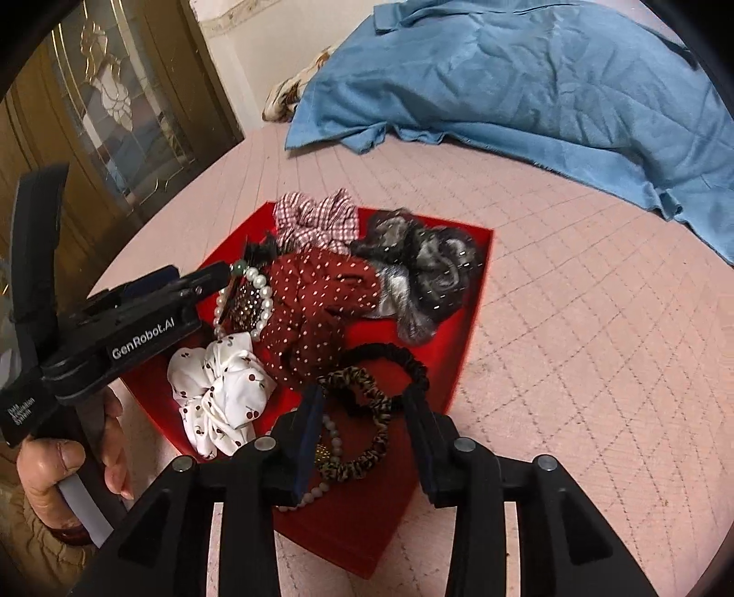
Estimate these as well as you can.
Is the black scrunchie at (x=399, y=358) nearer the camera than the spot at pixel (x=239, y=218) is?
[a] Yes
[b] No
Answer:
a
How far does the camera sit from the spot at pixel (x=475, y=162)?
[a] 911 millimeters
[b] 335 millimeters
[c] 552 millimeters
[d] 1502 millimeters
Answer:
b
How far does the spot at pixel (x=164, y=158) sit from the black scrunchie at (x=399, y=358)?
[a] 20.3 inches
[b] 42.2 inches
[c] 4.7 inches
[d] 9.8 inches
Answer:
b
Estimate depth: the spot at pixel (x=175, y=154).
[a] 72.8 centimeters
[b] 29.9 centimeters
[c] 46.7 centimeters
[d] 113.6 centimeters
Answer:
a
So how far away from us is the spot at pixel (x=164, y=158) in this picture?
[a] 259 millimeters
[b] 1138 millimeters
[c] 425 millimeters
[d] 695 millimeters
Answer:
d
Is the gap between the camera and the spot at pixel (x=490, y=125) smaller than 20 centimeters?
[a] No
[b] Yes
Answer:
a
